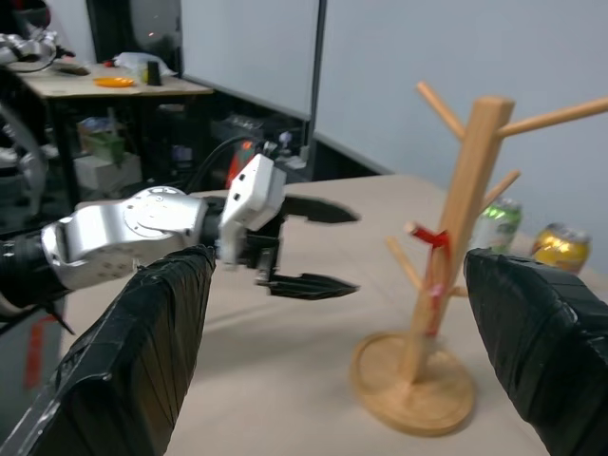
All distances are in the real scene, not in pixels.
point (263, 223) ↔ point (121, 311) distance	8.2 in.
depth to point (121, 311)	2.5 in.
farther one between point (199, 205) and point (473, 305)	Point (199, 205).
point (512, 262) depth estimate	3.2 in.
